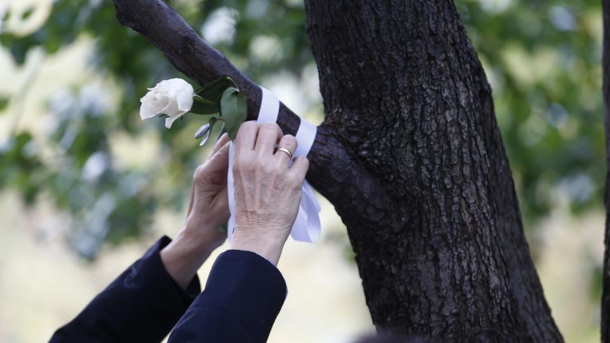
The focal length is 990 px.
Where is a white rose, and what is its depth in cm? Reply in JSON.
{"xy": [168, 100], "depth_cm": 119.8}
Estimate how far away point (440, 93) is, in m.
1.297
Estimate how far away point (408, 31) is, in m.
1.284
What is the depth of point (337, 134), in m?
1.324
